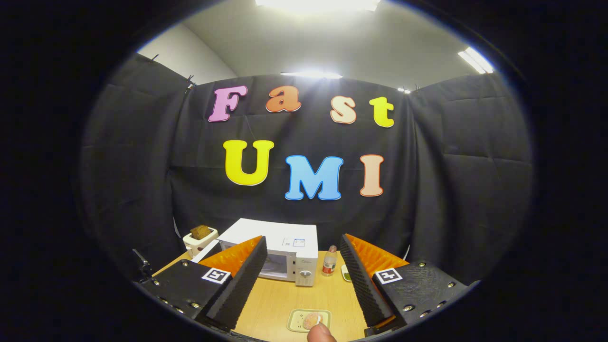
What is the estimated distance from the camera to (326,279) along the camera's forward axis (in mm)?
546

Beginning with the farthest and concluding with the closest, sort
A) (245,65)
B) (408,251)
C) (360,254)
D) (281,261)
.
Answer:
(245,65)
(408,251)
(281,261)
(360,254)

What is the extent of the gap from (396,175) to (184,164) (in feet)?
4.75

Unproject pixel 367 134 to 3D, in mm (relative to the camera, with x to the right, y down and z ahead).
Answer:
(402, -291, 889)

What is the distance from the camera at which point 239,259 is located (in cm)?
9.3

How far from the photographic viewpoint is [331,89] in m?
0.88

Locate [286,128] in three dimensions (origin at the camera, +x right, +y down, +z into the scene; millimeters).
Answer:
(-113, -308, 873)

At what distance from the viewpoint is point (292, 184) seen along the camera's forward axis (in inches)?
34.87

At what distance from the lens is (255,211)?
88.1cm

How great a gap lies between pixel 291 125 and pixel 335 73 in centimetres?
225.7

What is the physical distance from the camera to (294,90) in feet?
2.83

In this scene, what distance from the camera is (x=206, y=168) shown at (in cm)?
84.0

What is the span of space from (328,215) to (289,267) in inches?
18.44

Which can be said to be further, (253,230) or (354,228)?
(354,228)

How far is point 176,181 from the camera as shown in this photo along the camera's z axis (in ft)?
2.57

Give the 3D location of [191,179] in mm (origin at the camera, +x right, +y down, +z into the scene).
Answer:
(-769, 44, 818)

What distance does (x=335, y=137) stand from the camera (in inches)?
34.82

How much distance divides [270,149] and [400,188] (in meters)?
0.89

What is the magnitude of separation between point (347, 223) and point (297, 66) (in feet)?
9.12

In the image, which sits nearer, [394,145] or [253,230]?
[253,230]

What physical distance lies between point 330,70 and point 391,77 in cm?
113.8

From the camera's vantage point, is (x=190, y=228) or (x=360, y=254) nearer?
(x=360, y=254)

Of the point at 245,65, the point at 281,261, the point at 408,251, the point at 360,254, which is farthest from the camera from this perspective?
the point at 245,65
